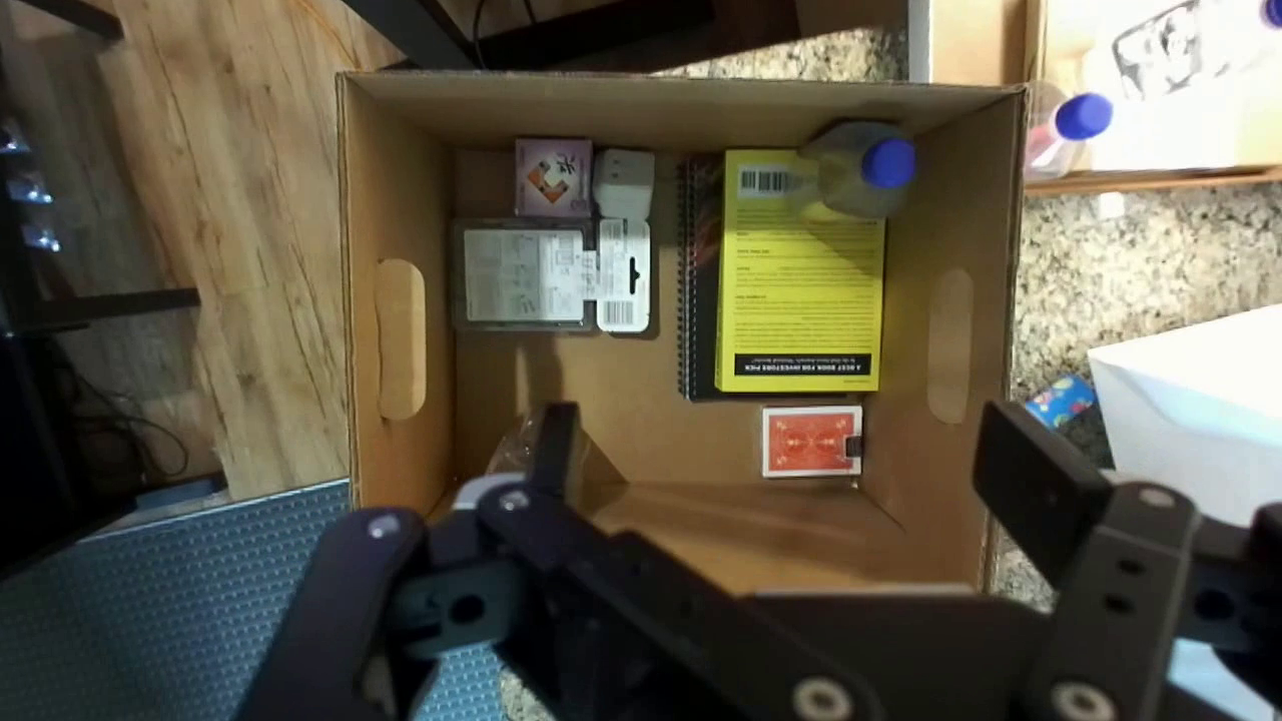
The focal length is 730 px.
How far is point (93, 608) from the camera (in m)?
1.553
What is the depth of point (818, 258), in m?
0.630
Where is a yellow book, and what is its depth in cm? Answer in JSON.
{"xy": [802, 299], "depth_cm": 63.4}
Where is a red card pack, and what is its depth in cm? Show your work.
Location: (811, 442)
Edges: (762, 443), (862, 441)
Size in the image = √((862 - 762)² + (443 - 441)²) = 100 px
Actual size ≈ 9.2 cm
Distance from the camera = focal length × actual size / size in the image = 730 × 9.2 / 100 = 67.2 cm
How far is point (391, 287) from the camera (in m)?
0.436
